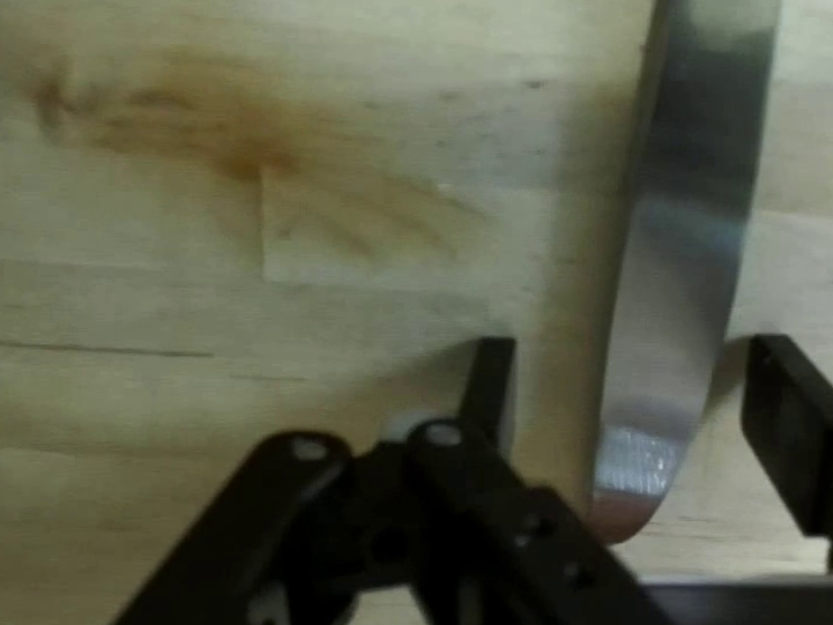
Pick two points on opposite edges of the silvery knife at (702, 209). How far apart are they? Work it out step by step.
True span ≈ 2.2 cm
Opposite edges: (628, 198), (749, 217)
Span in pixels = √((749 − 628)² + (217 − 198)²) = 122 px
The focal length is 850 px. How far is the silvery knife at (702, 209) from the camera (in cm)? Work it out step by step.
Depth = focal length × true span / span in pixels = 850 × 2.2 / 122 = 15.3 cm
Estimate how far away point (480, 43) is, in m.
0.132
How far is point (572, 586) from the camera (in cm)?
8.6
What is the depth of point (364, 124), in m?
0.139
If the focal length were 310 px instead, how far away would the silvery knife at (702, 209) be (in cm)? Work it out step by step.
Depth = focal length × true span / span in pixels = 310 × 2.2 / 122 = 5.6 cm
